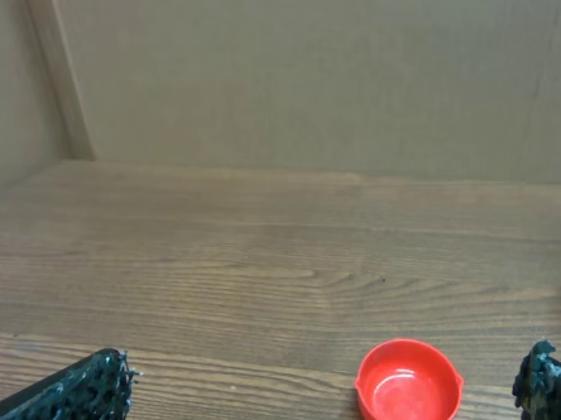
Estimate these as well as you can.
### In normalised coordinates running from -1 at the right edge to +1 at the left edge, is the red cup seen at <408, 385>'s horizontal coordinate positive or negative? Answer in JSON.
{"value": "negative"}

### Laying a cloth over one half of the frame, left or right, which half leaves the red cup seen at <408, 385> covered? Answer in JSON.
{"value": "right"}

